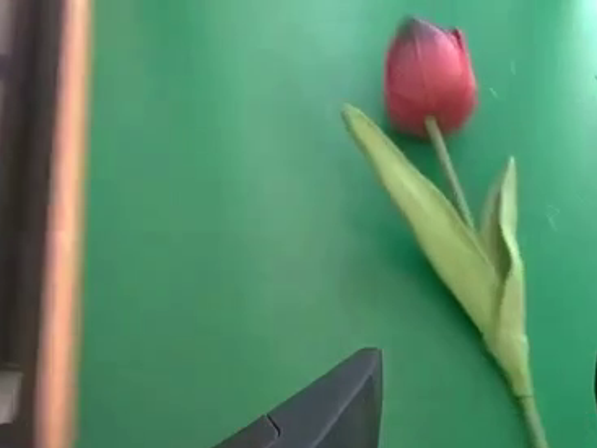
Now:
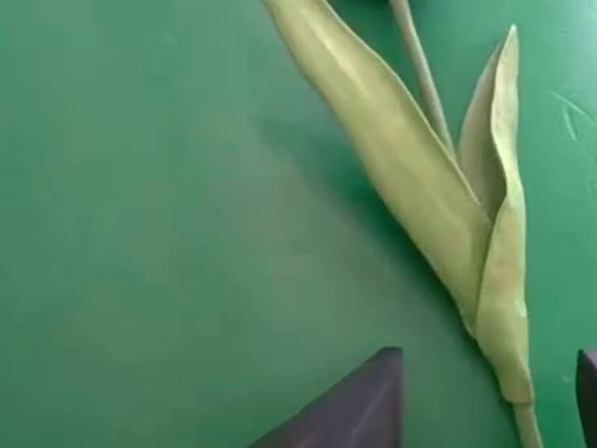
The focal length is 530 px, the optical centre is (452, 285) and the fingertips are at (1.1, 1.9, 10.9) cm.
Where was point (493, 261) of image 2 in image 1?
[505, 306]
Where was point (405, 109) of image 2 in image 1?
[446, 212]
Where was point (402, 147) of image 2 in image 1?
[445, 236]
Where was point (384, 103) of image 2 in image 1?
[433, 209]
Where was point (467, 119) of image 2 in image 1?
[484, 217]
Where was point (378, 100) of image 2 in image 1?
[429, 207]
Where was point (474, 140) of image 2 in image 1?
[489, 230]
